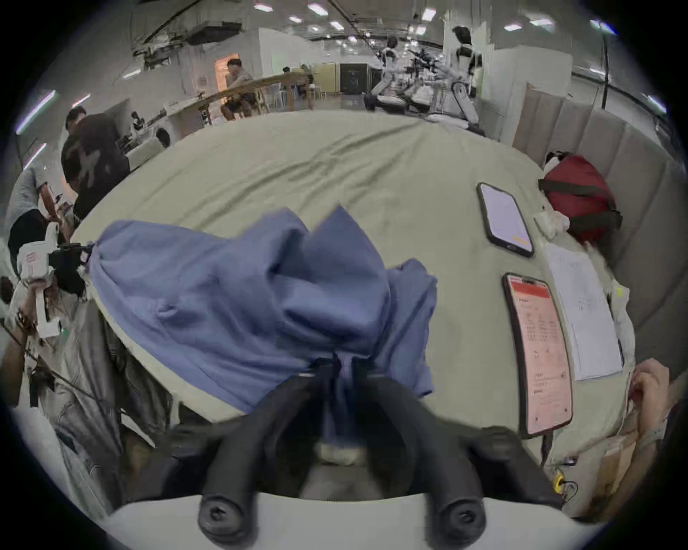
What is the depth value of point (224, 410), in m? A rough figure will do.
0.11 metres
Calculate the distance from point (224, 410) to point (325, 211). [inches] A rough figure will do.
9 inches
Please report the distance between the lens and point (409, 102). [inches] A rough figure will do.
119 inches
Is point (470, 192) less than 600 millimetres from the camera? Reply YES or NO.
YES
